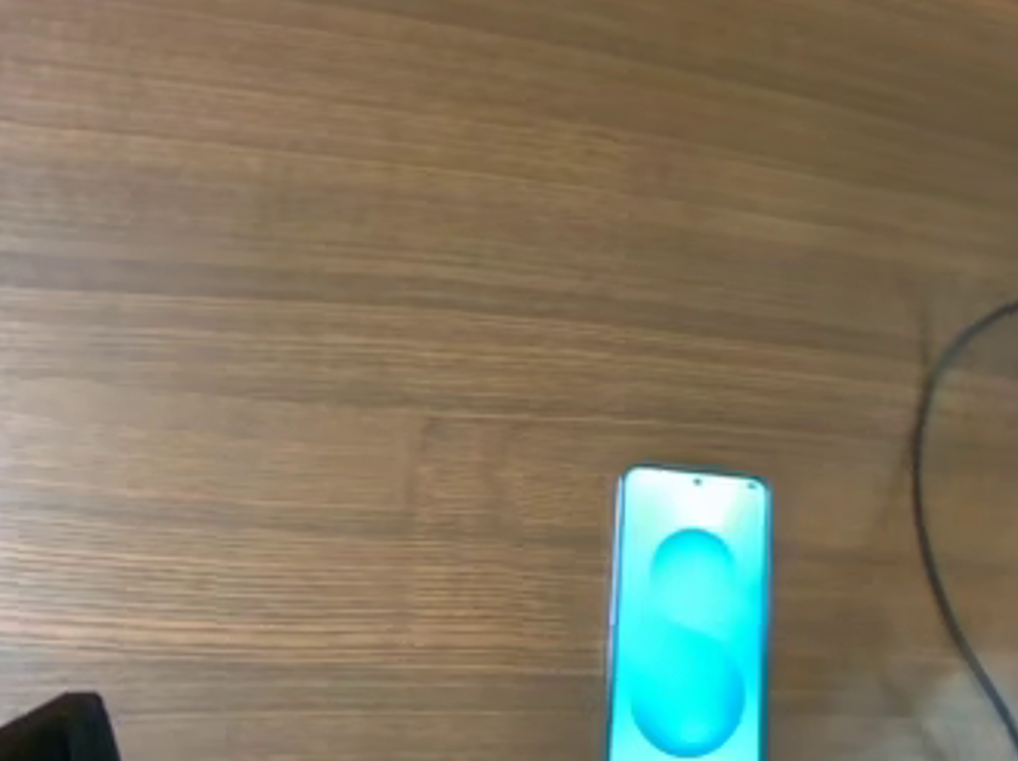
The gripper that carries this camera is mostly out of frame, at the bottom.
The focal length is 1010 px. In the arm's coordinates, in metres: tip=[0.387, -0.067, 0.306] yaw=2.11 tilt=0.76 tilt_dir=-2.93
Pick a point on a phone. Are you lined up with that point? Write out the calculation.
Phone: at (691, 527)
Where the gripper would land if it went straight down: (370, 676)
Gap right in the image ≈ 0.132 m
Gap up in the image ≈ 0.063 m
Image right, in the arm's axes = (cos(yaw), sin(yaw)) = (cos(2.11), sin(2.11)) = (-0.513, 0.858)
Image up, in the arm's axes = (-sin(yaw), cos(yaw)) = (-0.858, -0.513)
Move = gap right * image right + gap up * image up = 0.132 * (-0.513, 0.858) + 0.063 * (-0.858, -0.513) = (-0.122, 0.081) m
Goal = tip + move = (0.387, -0.067) + (-0.122, 0.081) = (0.265, 0.014) m
Length of the move = sqrt((-0.122)^2 + 0.081^2) = 0.146 m
Lined up (within 0.02 m)? 0.146 >= 0.02, so no
